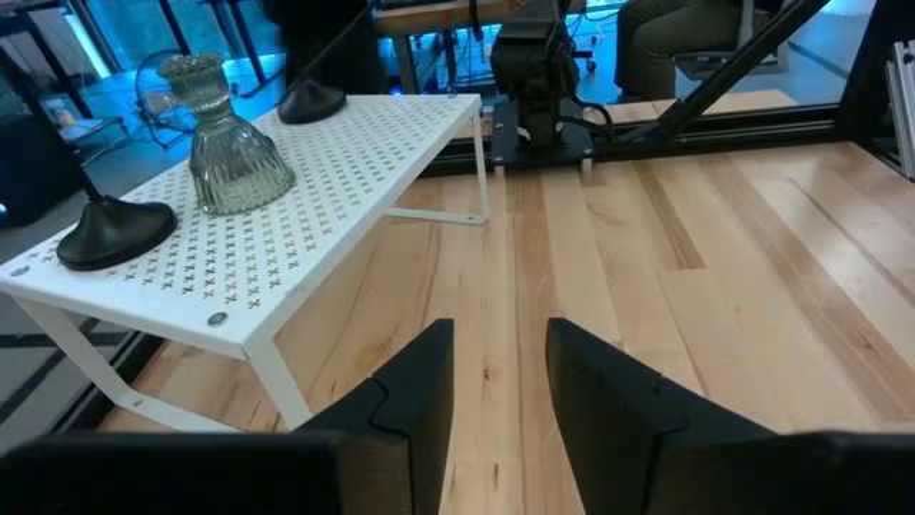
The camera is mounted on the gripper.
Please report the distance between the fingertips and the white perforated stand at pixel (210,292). about 7.6 inches
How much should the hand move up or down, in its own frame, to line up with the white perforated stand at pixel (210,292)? 1.7 inches down
